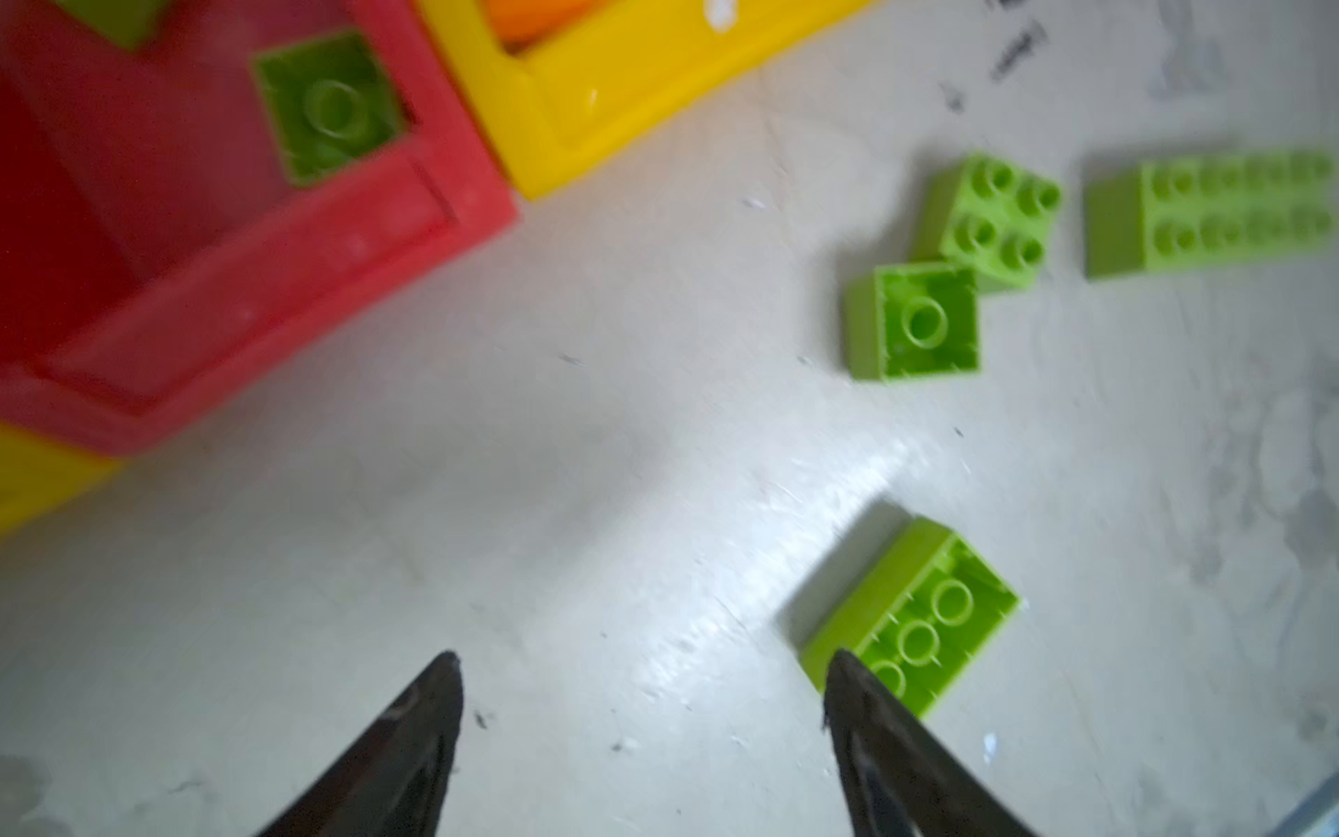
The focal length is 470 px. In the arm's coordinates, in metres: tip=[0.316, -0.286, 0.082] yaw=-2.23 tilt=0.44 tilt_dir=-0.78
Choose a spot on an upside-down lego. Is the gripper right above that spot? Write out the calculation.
Upside-down lego: pixel (921, 616)
Spot straight below the gripper: (629, 557)
Gap right in the picture ≈ 0.093 m
Gap up in the picture ≈ -0.015 m
Picture right, in the arm's axes = (cos(yaw), sin(yaw)) = (cos(-2.23), sin(-2.23)) = (-0.612, -0.790)
Picture up, in the arm's axes = (-sin(yaw), cos(yaw)) = (0.790, -0.612)
Move = gap right × picture right + gap up × picture up = 0.093 × (-0.612, -0.790) + (-0.015) × (0.790, -0.612) = (-0.069, -0.064) m
New position = tip + move = (0.316, -0.286) + (-0.069, -0.064) = (0.247, -0.350) m
Distance to move = √((-0.069)² + (-0.064)²) = 0.094 m
Lined up (within 0.02 m)? 0.094 ≥ 0.02, so no
